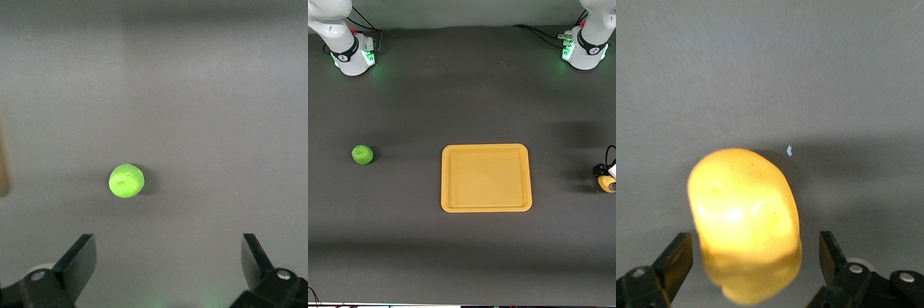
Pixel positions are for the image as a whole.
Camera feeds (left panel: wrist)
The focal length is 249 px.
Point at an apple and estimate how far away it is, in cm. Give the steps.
Pixel: (126, 180)
Endpoints: (108, 180), (144, 180)
Apparent size = 144 − 108 = 36 px
Actual size ≈ 8.0 cm
Depth = focal length × actual size ÷ apparent size = 249 × 8.0 ÷ 36 = 55.3 cm
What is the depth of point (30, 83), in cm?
55.7
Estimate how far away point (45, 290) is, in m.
0.098
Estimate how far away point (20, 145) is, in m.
0.588
